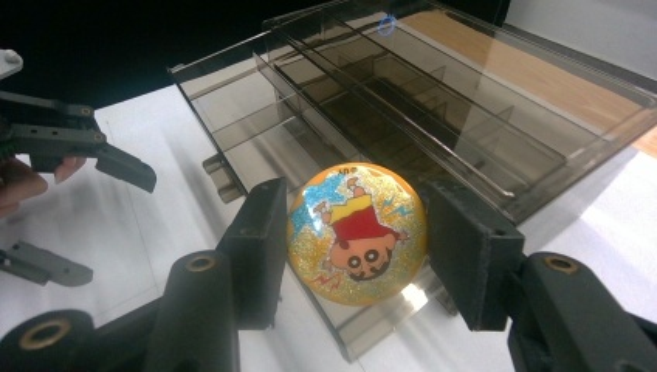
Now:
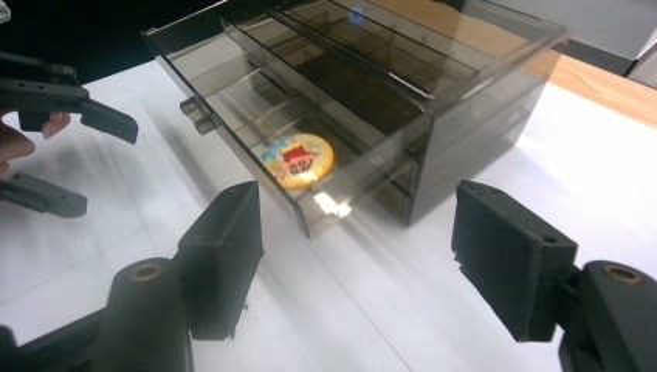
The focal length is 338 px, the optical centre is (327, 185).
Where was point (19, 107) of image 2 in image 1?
[31, 152]
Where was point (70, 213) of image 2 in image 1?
[75, 282]
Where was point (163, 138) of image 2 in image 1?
[183, 177]
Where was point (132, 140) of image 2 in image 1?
[149, 189]
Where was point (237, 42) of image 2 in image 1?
[270, 81]
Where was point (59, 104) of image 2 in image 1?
[74, 150]
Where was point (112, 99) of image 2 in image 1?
[130, 127]
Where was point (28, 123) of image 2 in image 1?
[40, 165]
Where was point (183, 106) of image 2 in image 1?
[206, 164]
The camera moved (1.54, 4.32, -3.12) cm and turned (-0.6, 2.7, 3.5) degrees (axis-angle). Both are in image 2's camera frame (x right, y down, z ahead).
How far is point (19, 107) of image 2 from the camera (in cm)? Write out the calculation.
In image 1: (31, 152)
Lens distortion: small
With the camera's turn undone = (31, 152) rotated by (0.6, -2.7, -3.5) degrees = (0, 166)
Shift in y = 166 - 107 = 59 px
Pixels from centre = 166 - 185 = -19 px
Depth = (focal length · move down - pixels from centre · move ahead) / shift = (338 · 4.32 - (-19) · (-3.12)) / 59 = (1460.16 - 59.28) / 59 = 1400.88 / 59 = 23.7 cm
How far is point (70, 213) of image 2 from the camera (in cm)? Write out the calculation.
In image 1: (75, 282)
Lens distortion: small
With the camera's turn undone = (75, 282) rotated by (0.6, -2.7, -3.5) degrees = (57, 298)
Shift in y = 298 - 213 = 85 px
Pixels from centre = 298 - 185 = 113 px
Depth = (focal length · move down - pixels from centre · move ahead) / shift = (338 · 4.32 - 113 · (-3.12)) / 85 = (1460.16 - (-352.56)) / 85 = 1812.72 / 85 = 21.3 cm
